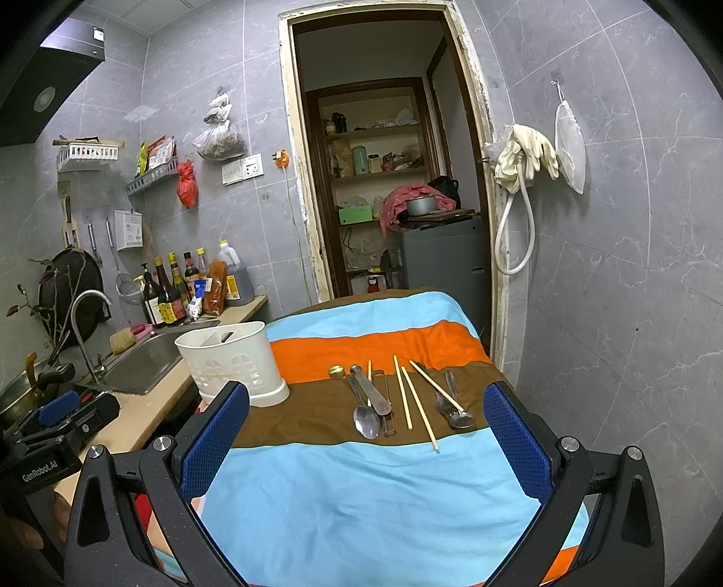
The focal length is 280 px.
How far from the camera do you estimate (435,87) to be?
5.174ft

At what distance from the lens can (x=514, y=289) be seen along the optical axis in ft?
3.361

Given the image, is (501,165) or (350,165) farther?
(350,165)

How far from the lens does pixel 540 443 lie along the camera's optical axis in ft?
0.208

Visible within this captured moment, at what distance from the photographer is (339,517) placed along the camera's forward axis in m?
0.214

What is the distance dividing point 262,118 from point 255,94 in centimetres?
12.7

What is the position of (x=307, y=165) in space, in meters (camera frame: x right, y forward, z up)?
(-0.206, 0.922, 0.512)

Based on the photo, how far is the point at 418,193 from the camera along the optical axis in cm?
185.9

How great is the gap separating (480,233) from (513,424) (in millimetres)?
1453

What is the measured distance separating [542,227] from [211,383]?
1.068 meters

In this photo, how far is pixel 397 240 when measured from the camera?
148.2 cm

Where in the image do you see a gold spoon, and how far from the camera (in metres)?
[336, 372], 0.470 metres

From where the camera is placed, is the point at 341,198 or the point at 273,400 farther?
the point at 341,198

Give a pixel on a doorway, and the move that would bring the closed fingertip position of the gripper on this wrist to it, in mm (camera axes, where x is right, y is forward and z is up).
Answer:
(388, 180), offset (207, 2013, 1067)

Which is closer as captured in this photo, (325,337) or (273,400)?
(273,400)

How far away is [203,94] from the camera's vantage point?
75.9 centimetres

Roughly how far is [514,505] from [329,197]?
2.197 meters

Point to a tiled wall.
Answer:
(609, 270)

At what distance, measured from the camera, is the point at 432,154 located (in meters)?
1.910

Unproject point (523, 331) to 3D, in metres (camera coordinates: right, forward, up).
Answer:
(0.712, 1.087, -0.121)
